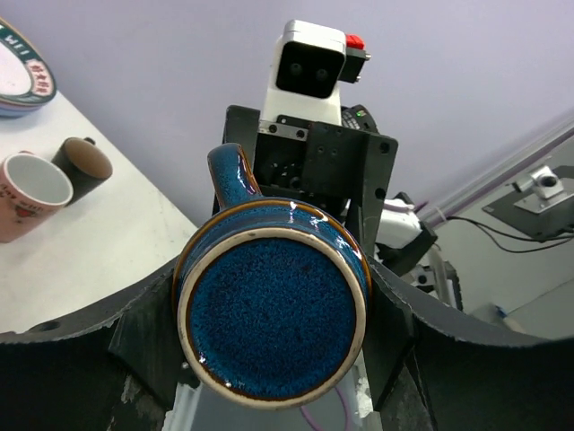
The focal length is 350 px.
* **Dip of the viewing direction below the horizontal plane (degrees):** 16
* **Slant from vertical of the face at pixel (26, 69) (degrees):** 69
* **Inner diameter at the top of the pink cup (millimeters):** 63
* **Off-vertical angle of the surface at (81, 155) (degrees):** 87
